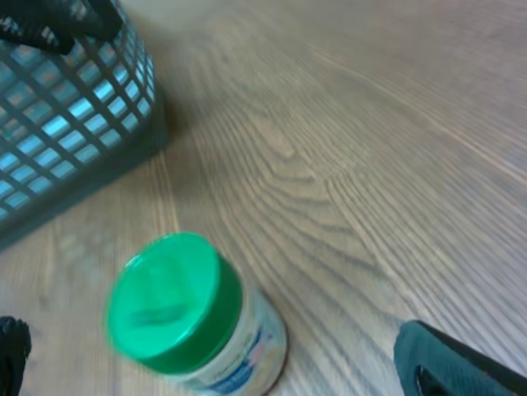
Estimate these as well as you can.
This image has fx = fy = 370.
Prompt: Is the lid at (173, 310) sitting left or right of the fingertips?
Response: left

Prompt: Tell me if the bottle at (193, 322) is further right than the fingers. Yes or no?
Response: no

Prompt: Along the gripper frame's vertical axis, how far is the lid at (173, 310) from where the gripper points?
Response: down by 0.044 m

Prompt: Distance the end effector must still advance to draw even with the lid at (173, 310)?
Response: about 0.061 m

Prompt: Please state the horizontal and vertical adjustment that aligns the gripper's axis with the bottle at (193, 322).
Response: left by 0.011 m / down by 0.042 m

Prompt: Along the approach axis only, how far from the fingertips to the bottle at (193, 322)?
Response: about 0.051 m

